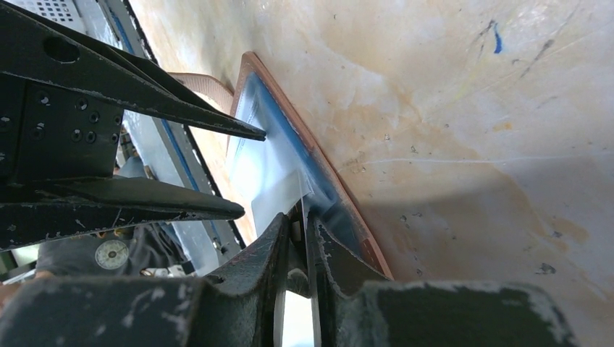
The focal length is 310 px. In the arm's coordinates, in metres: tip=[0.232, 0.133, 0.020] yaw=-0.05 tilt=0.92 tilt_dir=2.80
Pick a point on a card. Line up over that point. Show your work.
Card: at (302, 191)
Going straight down, the gripper lands at: (299, 218)
Error right in the image ~ -0.004 m
Error up in the image ~ 0.012 m
Image right, in the arm's axes = (cos(yaw), sin(yaw)) = (cos(-0.05), sin(-0.05)) = (0.999, -0.050)
Image up, in the arm's axes = (-sin(yaw), cos(yaw)) = (0.050, 0.999)
Move = error right * image right + error up * image up = -0.004 * (0.999, -0.050) + 0.012 * (0.050, 0.999) = (-0.003, 0.012) m
New position = tip + move = (0.232, 0.133) + (-0.003, 0.012) = (0.229, 0.145) m
Distance to move = sqrt((-0.003)**2 + 0.012**2) = 0.012 m
Lined up to begin with (within 0.02 m)? 0.012 < 0.02, so yes
